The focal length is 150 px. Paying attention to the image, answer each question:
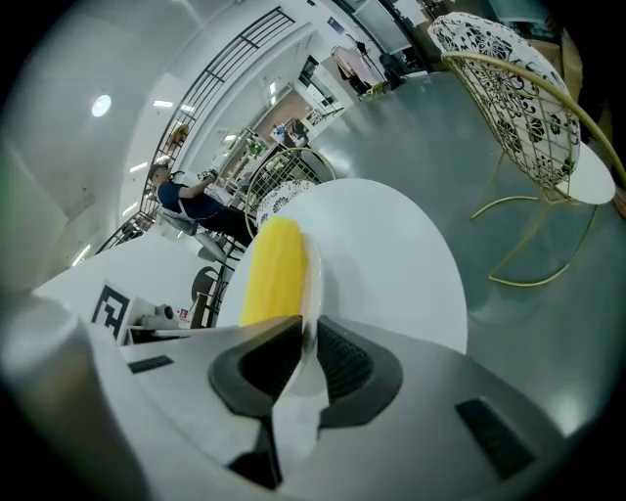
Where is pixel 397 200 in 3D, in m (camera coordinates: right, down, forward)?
(0.090, -0.049, 0.140)

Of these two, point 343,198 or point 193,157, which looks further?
point 193,157

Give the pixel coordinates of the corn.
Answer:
[272, 271]

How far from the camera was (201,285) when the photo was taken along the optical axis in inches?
69.86

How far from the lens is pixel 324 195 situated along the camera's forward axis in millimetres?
250

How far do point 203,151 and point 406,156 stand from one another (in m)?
4.877

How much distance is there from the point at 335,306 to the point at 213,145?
514.2 centimetres

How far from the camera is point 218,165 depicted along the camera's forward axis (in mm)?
3665

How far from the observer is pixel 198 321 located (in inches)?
29.81

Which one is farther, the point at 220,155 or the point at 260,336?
the point at 220,155

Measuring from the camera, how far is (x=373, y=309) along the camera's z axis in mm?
112

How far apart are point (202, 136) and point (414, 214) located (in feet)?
16.635

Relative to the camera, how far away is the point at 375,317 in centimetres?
10.7

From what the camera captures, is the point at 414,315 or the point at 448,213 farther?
the point at 448,213

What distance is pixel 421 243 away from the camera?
10.6 centimetres

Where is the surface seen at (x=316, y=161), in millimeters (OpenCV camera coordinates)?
(69, -1329, 2133)

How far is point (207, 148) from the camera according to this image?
322.6 centimetres

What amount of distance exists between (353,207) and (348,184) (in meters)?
0.056
